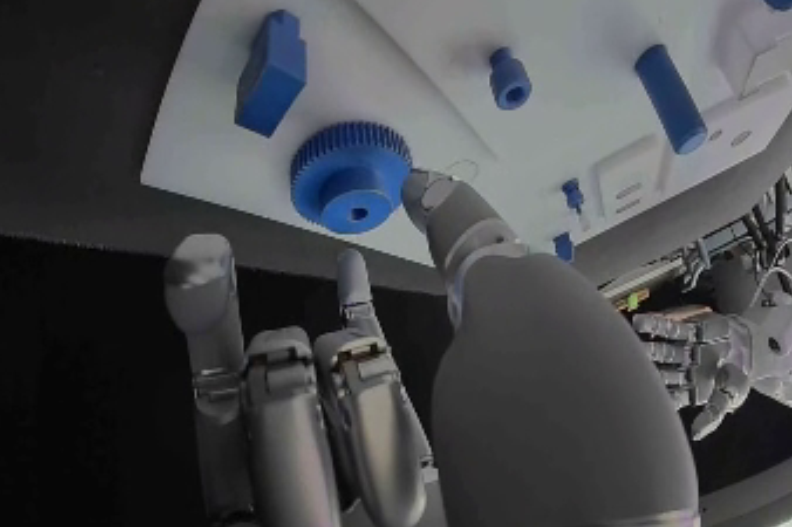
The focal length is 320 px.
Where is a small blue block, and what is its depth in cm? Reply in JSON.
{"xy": [272, 76], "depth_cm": 6.8}
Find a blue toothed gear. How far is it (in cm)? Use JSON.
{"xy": [345, 179], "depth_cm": 12.8}
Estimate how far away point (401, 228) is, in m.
0.218
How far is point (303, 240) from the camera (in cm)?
19.4
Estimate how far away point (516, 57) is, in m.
0.098
